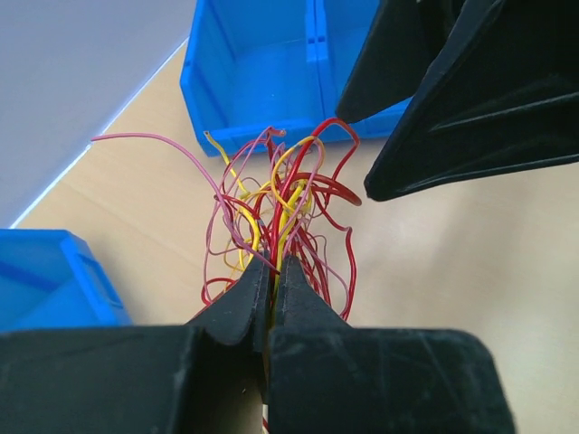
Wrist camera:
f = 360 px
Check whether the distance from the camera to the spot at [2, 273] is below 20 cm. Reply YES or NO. NO
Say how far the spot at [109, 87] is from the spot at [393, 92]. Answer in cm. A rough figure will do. 48 cm
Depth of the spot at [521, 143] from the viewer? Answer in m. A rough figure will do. 0.13 m
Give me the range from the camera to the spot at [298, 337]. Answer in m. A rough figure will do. 0.03 m
